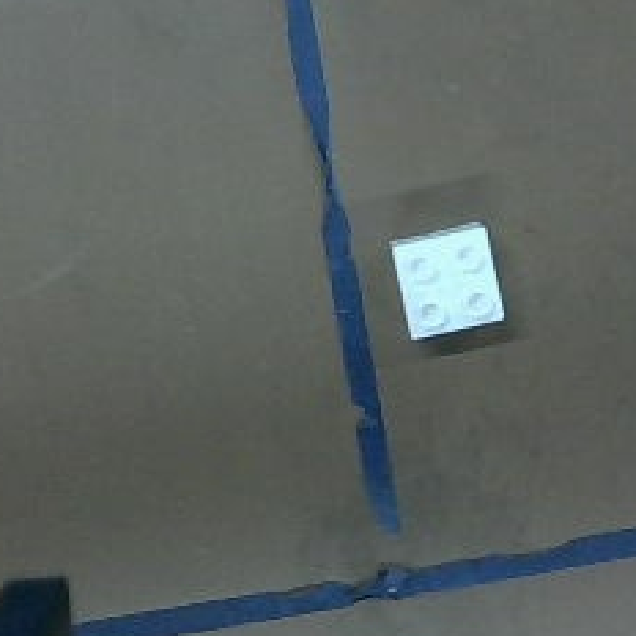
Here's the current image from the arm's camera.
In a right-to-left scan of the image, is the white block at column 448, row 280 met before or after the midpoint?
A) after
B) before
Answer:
B
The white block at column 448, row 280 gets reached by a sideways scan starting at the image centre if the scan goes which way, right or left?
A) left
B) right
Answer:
B
